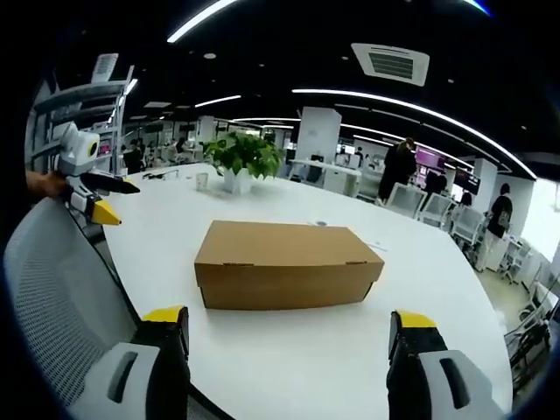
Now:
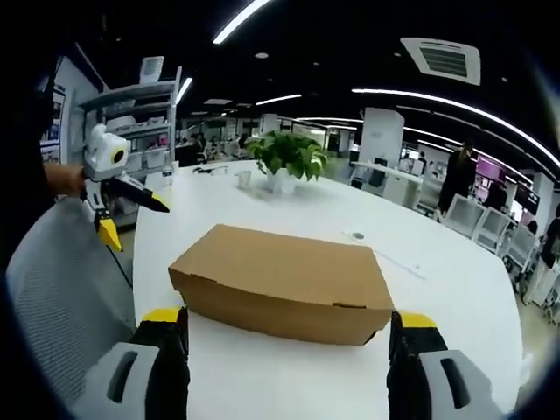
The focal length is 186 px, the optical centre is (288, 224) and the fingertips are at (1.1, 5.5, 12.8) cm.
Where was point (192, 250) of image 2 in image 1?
[206, 245]
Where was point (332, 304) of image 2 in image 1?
[344, 263]
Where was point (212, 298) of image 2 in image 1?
[240, 285]
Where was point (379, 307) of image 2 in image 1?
[374, 261]
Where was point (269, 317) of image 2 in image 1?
[293, 288]
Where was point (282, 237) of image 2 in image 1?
[276, 225]
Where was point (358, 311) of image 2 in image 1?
[360, 267]
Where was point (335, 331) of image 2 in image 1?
[342, 290]
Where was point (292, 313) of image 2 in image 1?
[311, 279]
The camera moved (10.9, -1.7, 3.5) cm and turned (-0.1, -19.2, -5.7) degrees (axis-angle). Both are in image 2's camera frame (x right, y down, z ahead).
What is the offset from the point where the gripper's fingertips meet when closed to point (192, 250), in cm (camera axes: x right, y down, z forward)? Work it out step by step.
In image 1: (206, 245)
Lens distortion: small
Corrected for the turn = (206, 245) rotated by (0.1, 19.2, 5.7) degrees = (272, 238)
Disparity in x = 272 - 192 = 80 px
Pixels from centre = 272 - 288 = -16 px
Depth = (focal length * move right - pixels from centre * move ahead) / disparity = (186 * 10.9 - (-16) * 3.5) / 80 = (2027.4 - (-56)) / 80 = 2083.4 / 80 = 26.0 cm
Right of the camera ~ -14.8 cm
Down from the camera ~ 4.0 cm
From the fingertips = (right, down, depth) - fingertips = (-14.8, 4.0, 26.0) - (1.1, 5.5, 12.8) = (-15.9, -1.5, 13.2) cm
Between the fingers? no
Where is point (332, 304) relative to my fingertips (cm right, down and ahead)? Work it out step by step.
In image 1: (344, 263)
Lens distortion: small
Corrected for the turn = (344, 263) rotated by (0.1, 19.2, 5.7) degrees = (417, 279)
Disparity in x = 417 - 332 = 85 px
Pixels from centre = 417 - 288 = 129 px
Depth = (focal length * move right - pixels from centre * move ahead) / disparity = (186 * 10.9 - 129 * 3.5) / 85 = (2027.4 - 451.5) / 85 = 1575.9 / 85 = 18.5 cm
Right of the camera ~ 4.8 cm
Down from the camera ~ 8.7 cm
From the fingertips = (right, down, depth) - fingertips = (4.8, 8.7, 18.5) - (1.1, 5.5, 12.8) = (3.7, 3.2, 5.7) cm
Between the fingers? no
